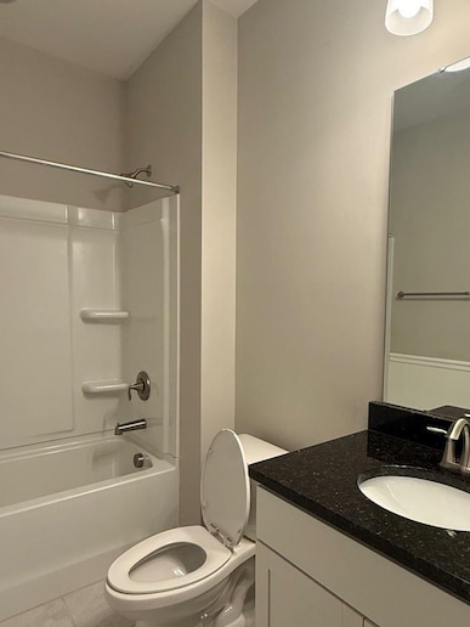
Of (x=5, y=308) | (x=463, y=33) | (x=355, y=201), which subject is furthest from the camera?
(x=5, y=308)

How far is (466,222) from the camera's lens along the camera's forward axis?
1213mm

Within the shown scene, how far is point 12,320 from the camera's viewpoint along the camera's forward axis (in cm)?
249

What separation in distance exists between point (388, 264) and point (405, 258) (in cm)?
6

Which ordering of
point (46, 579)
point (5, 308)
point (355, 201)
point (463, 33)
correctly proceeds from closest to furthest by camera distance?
point (463, 33) → point (355, 201) → point (46, 579) → point (5, 308)

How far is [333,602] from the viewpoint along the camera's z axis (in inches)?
33.0

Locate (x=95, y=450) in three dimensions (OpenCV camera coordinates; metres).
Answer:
(-0.83, 0.84, 2.63)

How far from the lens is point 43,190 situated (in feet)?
8.67

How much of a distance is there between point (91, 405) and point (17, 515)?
2.94 ft

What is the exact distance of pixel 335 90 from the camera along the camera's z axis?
1.59m

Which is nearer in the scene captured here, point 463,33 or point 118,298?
point 463,33

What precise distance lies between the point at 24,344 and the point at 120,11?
5.81ft

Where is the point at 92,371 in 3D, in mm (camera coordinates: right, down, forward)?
(-858, 371, 2707)

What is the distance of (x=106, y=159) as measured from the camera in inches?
111

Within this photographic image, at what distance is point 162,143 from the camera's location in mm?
2380

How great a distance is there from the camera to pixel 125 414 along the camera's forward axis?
107 inches

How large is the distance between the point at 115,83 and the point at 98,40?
392 millimetres

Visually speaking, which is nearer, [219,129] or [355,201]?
[355,201]

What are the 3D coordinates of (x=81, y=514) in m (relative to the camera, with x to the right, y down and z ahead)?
(-0.69, 0.93, 1.96)

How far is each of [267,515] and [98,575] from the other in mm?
1416

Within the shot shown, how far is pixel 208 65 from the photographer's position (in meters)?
2.03

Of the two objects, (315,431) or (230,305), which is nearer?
(315,431)

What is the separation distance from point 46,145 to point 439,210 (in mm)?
2282
